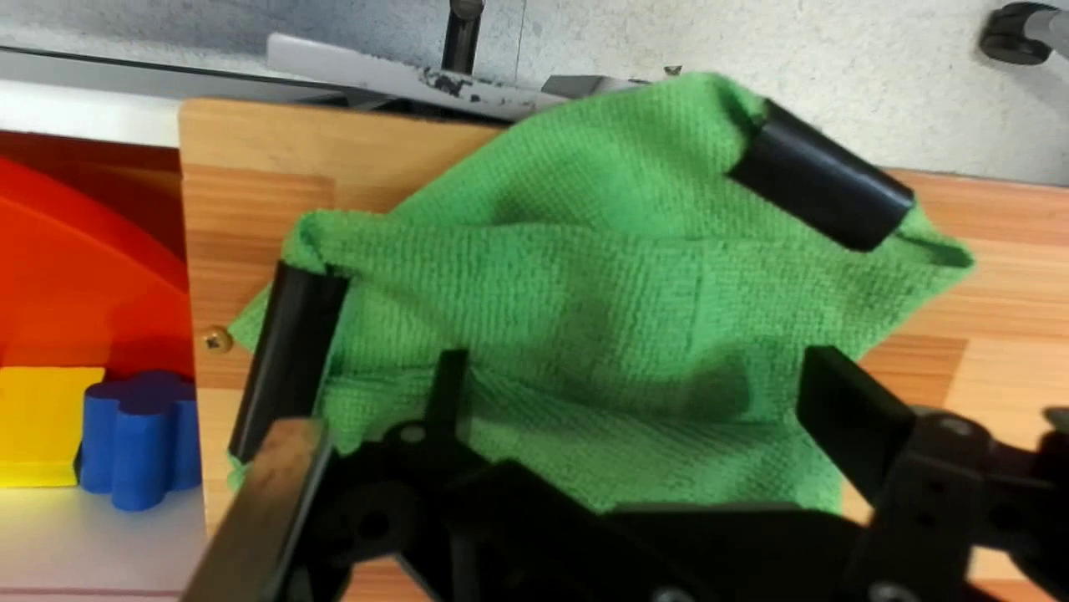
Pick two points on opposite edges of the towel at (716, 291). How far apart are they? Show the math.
Physical size ≈ 14.9 cm
Edges: (347, 293), (940, 291)
Apparent size = √((940 - 347)² + (293 - 291)²) = 593 px
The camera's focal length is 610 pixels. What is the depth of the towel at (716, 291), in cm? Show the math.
Depth = focal length × physical size / apparent size = 610 × 14.9 / 593 = 15.3 cm
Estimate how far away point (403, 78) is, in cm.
15.1
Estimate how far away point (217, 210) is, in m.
0.16
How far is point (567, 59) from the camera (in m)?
0.71
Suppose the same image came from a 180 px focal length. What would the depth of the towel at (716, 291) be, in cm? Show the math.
Depth = focal length × physical size / apparent size = 180 × 14.9 / 593 = 4.5 cm
